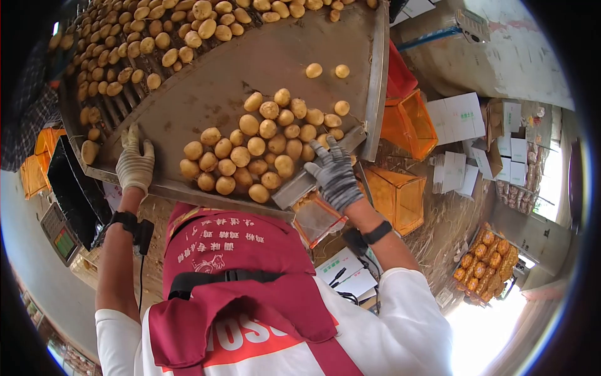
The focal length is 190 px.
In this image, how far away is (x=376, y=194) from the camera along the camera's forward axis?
1.163m

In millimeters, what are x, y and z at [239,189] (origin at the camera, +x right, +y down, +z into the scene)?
(-120, 8, 426)

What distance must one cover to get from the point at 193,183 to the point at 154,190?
0.100 meters

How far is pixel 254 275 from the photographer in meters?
0.243

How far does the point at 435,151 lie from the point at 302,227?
5.156 ft

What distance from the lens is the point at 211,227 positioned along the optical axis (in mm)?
279

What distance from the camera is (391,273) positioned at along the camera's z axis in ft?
0.953

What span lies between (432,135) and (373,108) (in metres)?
0.530

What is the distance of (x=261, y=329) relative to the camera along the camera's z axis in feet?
0.484

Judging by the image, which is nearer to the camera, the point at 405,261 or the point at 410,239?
the point at 405,261

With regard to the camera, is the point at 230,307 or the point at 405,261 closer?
the point at 230,307

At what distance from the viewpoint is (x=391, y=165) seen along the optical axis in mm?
1363

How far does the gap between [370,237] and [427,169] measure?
159.8 centimetres

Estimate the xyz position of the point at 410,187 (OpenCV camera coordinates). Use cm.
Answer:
(65.3, 0.6, 91.1)

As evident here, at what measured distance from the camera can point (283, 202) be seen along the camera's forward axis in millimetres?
436

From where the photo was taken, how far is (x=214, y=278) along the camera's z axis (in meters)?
0.219

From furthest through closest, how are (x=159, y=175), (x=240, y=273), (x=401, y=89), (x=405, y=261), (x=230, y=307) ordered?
(x=401, y=89)
(x=159, y=175)
(x=405, y=261)
(x=240, y=273)
(x=230, y=307)

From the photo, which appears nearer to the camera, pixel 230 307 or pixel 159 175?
pixel 230 307

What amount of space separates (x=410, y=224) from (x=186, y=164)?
1040 mm

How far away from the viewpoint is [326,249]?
1448 mm

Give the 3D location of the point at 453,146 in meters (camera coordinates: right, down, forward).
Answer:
(1.508, -0.373, 1.296)

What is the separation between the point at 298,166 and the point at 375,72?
1.134 ft

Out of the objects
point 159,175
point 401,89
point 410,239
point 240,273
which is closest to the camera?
point 240,273
